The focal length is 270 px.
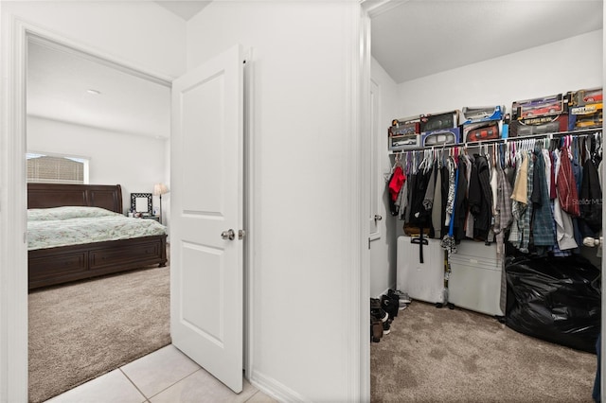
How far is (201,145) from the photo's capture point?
174cm

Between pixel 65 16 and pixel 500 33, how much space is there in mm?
3139

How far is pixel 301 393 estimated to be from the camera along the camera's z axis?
1.44m

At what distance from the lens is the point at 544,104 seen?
2295 millimetres

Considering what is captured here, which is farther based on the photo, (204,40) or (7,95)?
(204,40)

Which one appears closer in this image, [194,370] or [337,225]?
[337,225]

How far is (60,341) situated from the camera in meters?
2.06

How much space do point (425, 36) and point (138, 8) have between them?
2236 millimetres

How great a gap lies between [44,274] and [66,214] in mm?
1690

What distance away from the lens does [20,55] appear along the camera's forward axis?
1.37 metres

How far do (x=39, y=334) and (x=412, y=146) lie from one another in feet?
12.3

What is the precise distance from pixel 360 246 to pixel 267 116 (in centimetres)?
90

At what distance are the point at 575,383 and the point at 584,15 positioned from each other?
261cm

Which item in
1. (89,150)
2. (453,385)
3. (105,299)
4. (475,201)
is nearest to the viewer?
(453,385)

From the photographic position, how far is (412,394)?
60.8 inches

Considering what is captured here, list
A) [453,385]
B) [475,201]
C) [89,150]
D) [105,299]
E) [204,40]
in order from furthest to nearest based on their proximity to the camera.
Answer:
[89,150] → [105,299] → [475,201] → [204,40] → [453,385]

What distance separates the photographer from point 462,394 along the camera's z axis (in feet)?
5.08

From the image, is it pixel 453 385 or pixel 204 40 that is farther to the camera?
pixel 204 40

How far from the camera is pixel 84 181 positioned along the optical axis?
214 inches

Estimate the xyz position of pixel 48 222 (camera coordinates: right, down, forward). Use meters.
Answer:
(-3.50, 0.29, 3.75)

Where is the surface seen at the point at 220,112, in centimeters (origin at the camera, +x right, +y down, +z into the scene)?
(-49, -53, 161)

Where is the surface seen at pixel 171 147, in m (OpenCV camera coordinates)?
(-0.95, -0.39, 1.97)

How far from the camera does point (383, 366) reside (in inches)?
70.9
